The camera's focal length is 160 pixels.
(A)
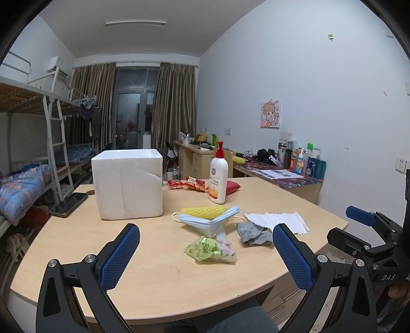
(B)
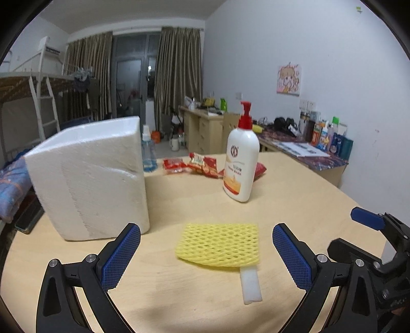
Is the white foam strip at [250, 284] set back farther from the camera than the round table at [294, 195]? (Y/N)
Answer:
N
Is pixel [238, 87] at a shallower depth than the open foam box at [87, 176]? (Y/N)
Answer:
N
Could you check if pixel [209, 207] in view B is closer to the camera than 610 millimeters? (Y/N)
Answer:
Y
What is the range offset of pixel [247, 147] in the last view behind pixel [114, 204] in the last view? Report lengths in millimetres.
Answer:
84 millimeters
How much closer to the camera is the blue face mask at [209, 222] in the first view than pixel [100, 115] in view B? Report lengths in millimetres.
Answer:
2356 millimeters
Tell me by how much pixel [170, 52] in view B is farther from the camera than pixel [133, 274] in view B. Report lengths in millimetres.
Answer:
2409 millimeters
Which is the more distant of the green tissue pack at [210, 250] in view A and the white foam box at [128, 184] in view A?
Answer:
The white foam box
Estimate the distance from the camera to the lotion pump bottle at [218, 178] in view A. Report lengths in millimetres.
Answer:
484 millimeters
